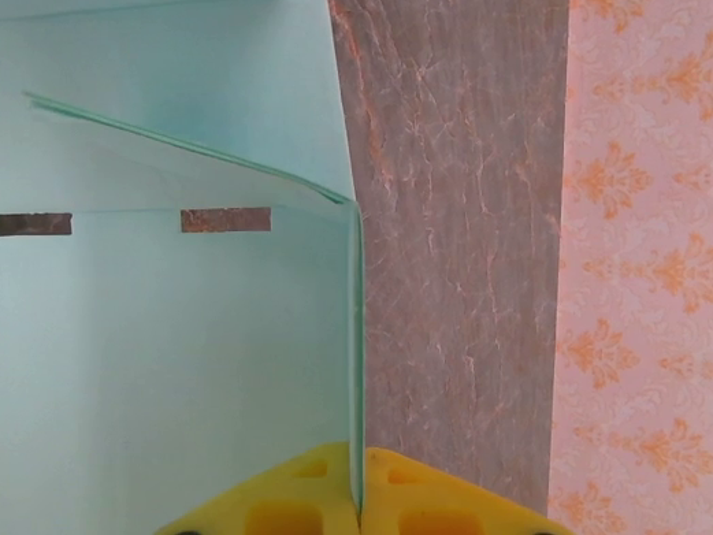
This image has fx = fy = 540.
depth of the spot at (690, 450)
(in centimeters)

40.4 centimeters.

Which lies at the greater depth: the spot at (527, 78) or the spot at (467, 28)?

The spot at (527, 78).

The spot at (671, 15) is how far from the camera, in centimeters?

38.7 centimeters.

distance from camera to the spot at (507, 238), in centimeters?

36.5 centimeters.

